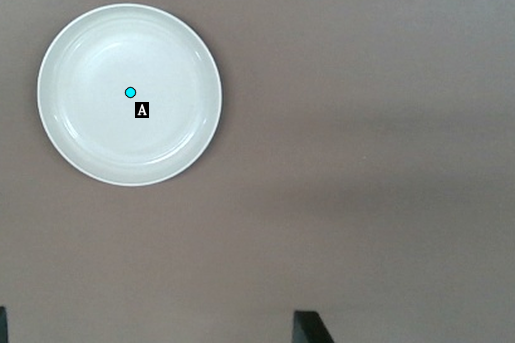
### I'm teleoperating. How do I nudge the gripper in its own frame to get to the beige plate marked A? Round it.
5 cm left, 7 cm up, 39 cm forward

